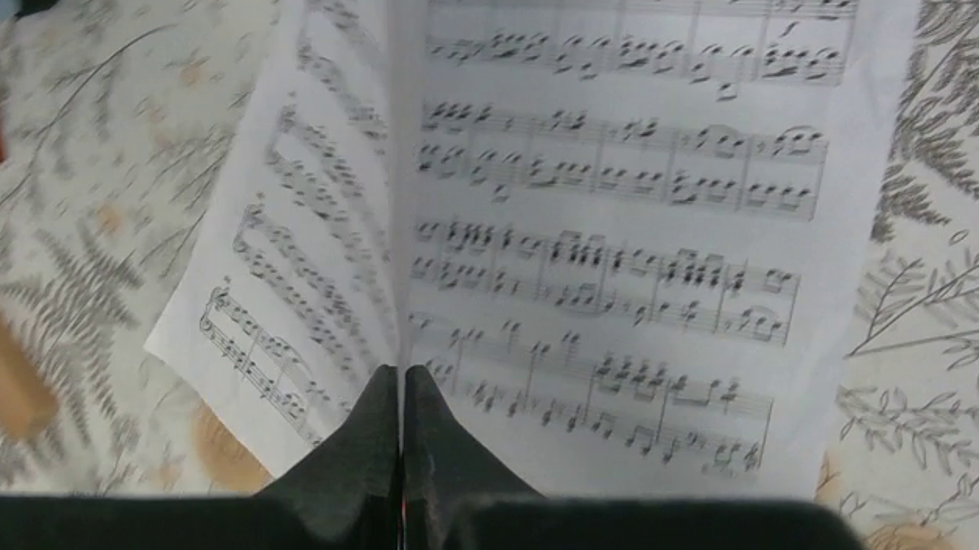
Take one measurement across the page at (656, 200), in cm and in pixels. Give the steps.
Physical span ≈ 14.9 cm
Endpoints: (417, 183), (871, 216)
Span in the image = √((871 − 417)² + (216 − 183)²) = 455 px
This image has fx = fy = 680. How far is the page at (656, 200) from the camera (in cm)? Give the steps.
Depth = focal length × physical span ÷ span in the image = 680 × 14.9 ÷ 455 = 22.3 cm
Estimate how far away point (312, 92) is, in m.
0.271
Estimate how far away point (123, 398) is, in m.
0.313
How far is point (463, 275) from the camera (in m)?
0.251
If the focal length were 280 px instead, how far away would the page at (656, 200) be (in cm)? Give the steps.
Depth = focal length × physical span ÷ span in the image = 280 × 14.9 ÷ 455 = 9.2 cm
